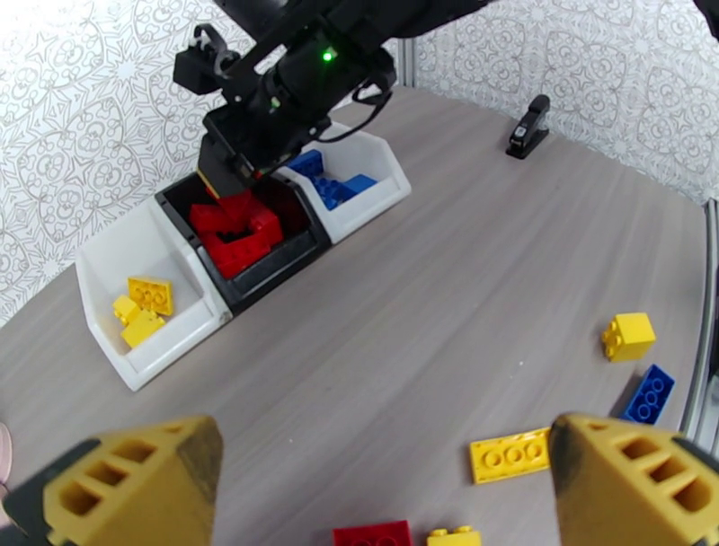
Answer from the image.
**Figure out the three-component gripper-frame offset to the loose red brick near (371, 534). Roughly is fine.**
7 millimetres left / 154 millimetres down / 28 millimetres forward

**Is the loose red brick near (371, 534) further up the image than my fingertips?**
no

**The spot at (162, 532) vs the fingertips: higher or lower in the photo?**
lower

